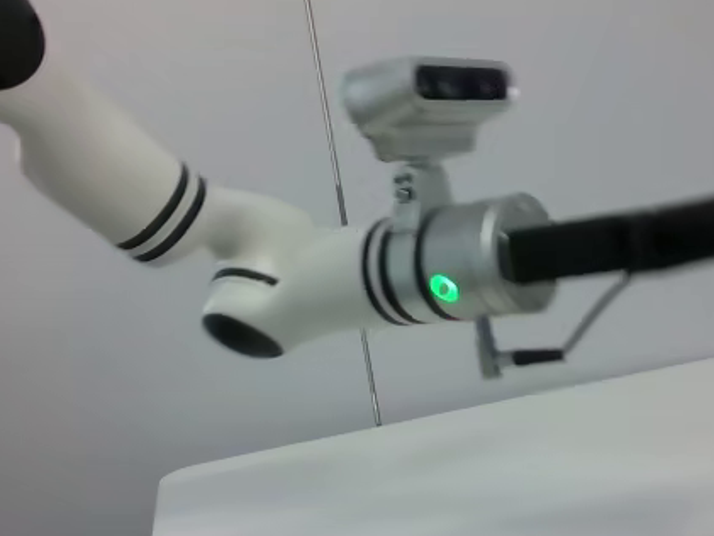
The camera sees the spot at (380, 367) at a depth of 915mm.
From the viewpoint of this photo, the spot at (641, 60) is 908mm away.
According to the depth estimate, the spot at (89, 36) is 847mm from the camera.
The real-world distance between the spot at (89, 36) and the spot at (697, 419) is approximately 563mm.
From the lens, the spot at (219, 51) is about 860mm away.
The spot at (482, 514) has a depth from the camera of 641mm.
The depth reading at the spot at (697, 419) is 762mm.
